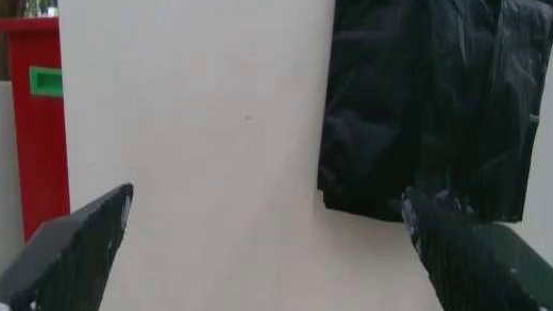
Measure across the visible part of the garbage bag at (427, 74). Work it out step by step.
Physical span ≈ 28.0 cm
Opposite edges: (331, 64), (543, 86)
Apparent span = √((543 - 331)² + (86 - 64)²) = 213 px
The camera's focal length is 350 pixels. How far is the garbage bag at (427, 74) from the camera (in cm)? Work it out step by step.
Distance from the camera = focal length · physical span / apparent span = 350 · 28.0 / 213 = 46.0 cm
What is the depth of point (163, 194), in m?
0.534
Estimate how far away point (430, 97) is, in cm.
43.3
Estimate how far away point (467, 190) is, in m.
0.466
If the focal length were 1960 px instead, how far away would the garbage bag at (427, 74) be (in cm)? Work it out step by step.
Distance from the camera = focal length · physical span / apparent span = 1960 · 28.0 / 213 = 257.7 cm
